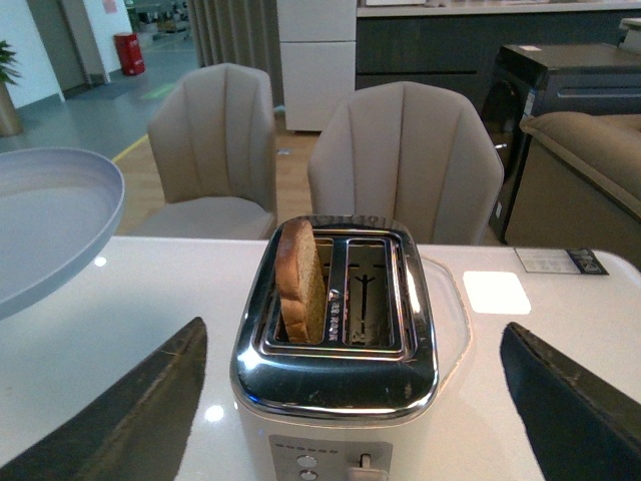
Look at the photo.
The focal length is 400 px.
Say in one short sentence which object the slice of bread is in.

The slice of bread is in the toaster.

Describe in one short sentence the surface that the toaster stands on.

The toaster stands on a white tabletop.

Give me the fingertip distance to the toaster near (336,402).

The gap is 18.0 cm.

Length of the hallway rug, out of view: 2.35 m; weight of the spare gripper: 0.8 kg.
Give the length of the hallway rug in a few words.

2.35 m

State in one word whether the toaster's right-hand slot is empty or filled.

Empty

